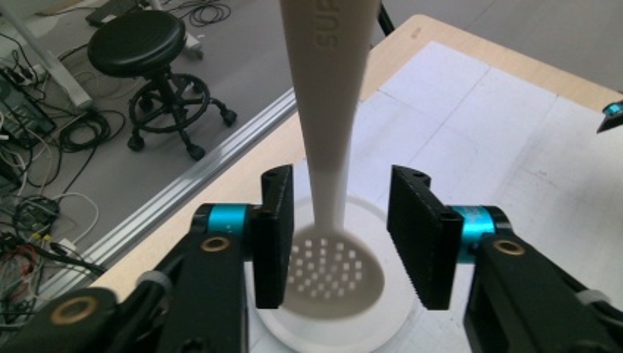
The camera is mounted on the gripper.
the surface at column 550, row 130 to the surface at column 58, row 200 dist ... 1.58m
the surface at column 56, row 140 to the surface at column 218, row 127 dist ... 0.72m
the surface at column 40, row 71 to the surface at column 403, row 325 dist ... 2.00m
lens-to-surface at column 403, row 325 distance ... 0.37m
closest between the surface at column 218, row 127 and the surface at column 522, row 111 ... The surface at column 522, row 111
